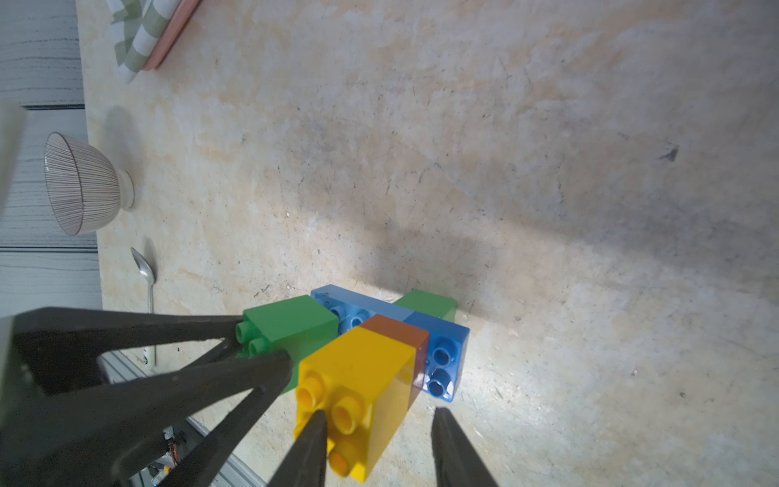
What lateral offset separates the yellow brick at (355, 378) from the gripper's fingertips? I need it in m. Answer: 0.010 m left
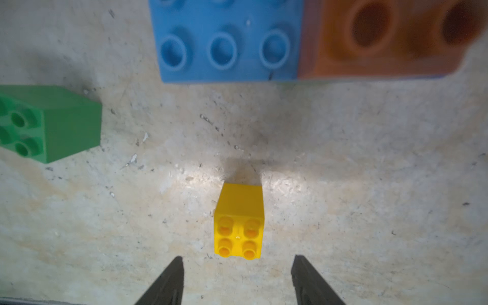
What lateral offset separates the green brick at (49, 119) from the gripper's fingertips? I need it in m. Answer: 0.108 m left
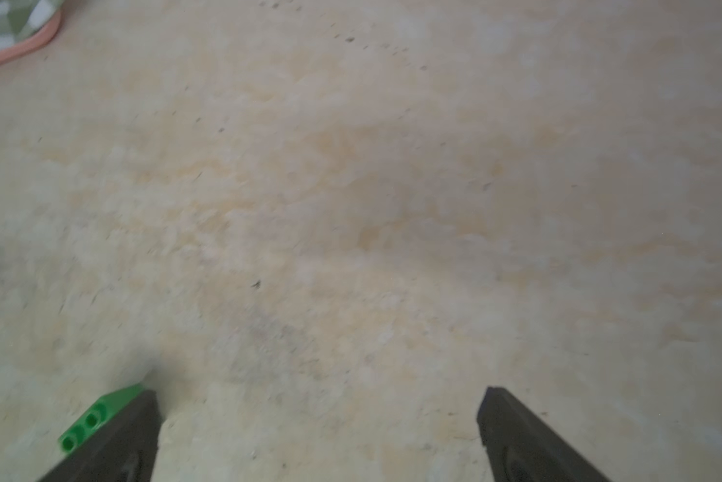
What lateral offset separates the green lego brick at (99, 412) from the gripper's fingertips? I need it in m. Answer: 0.134 m left
